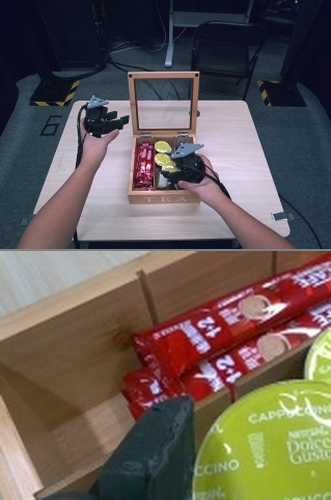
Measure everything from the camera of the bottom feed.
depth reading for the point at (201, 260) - 0.201 m
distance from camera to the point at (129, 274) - 0.194 m
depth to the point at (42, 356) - 0.200 m
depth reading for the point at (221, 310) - 0.198 m
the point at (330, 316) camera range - 0.192 m
